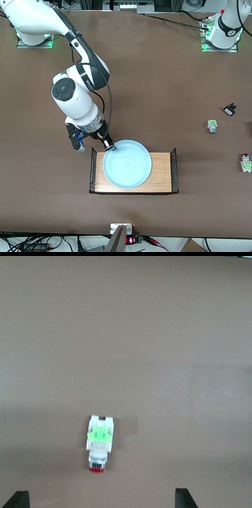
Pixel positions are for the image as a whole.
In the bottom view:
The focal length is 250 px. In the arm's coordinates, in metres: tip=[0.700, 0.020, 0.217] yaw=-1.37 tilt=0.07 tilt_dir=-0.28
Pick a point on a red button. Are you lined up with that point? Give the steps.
Red button: at (99, 443)
Where the gripper would land: (108, 441)
Gap right in the picture: about -0.014 m
Gap up in the picture: about -0.001 m
Picture right, in the arm's axes = (cos(yaw), sin(yaw)) = (cos(-1.37), sin(-1.37)) = (0.199, -0.980)
Picture up, in the arm's axes = (-sin(yaw), cos(yaw)) = (0.980, 0.199)
Move = gap right * picture right + gap up * picture up = -0.014 * (0.199, -0.980) + (-0.001) * (0.980, 0.199) = (-0.004, 0.014) m
New position = tip + move = (0.700, 0.020) + (-0.004, 0.014) = (0.696, 0.034) m
Length of the move = sqrt((-0.004)^2 + 0.014^2) = 0.015 m
Lined up (within 0.02 m)? 0.015 < 0.02, so yes
